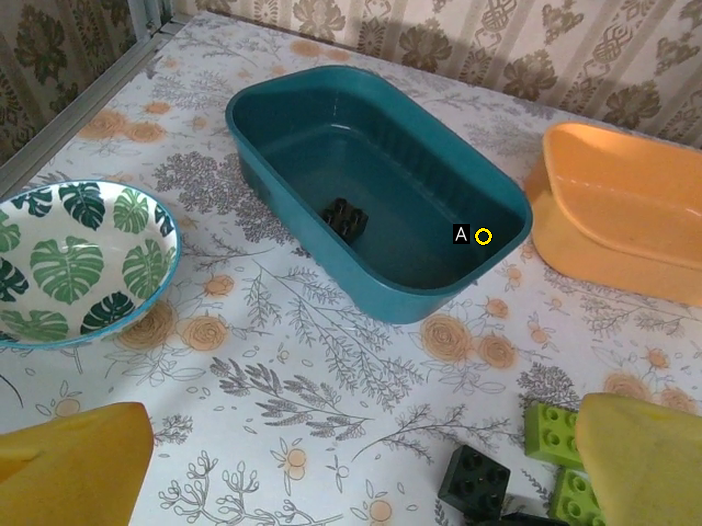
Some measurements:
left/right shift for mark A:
Right: 11.0 cm.
